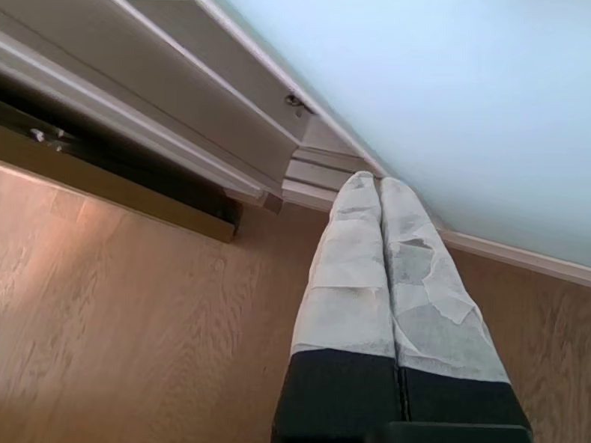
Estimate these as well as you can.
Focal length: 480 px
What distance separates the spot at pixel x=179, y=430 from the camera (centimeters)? 102.8 centimeters
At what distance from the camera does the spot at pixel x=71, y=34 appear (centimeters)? 59.5 centimeters
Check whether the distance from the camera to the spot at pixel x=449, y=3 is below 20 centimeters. no
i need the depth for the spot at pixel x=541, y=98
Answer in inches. 12.4 inches
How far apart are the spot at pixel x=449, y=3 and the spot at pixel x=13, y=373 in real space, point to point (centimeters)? 148.0 centimeters
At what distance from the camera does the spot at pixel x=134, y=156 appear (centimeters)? 92.8 centimeters
